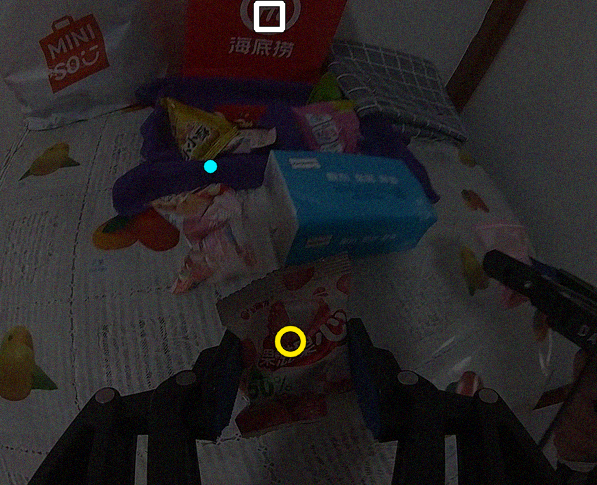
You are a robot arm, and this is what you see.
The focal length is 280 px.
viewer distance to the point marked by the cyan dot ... 24.1 cm
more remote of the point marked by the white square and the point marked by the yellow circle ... the point marked by the white square
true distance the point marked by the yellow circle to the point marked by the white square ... 40.8 cm
